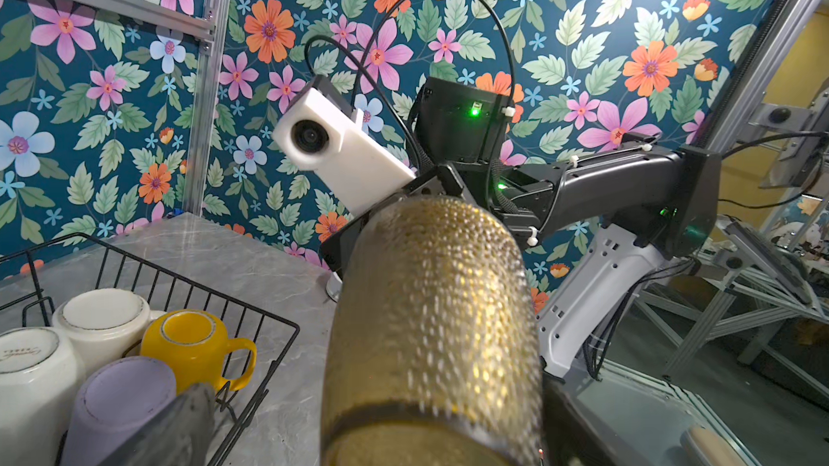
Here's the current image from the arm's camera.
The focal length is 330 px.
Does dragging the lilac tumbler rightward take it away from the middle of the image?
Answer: no
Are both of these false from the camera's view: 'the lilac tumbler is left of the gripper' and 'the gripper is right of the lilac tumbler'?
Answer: no
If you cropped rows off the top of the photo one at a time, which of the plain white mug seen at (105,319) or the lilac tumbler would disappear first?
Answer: the plain white mug
